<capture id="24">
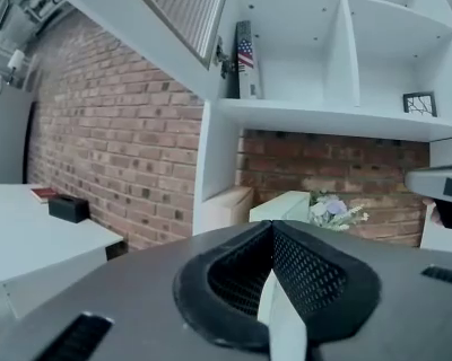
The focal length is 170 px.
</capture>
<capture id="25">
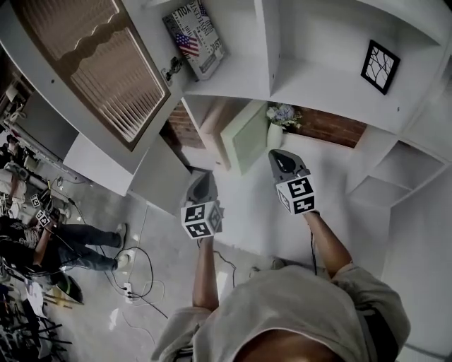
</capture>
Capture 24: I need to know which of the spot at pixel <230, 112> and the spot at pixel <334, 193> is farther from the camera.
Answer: spot at pixel <334, 193>
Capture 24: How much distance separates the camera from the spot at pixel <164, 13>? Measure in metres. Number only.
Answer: 0.14
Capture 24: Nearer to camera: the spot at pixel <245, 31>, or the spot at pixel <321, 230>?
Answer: spot at pixel <321, 230>
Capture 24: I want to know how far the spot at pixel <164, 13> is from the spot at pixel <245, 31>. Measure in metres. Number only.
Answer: 0.29
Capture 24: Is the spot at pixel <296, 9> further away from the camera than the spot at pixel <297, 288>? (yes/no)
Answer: Yes
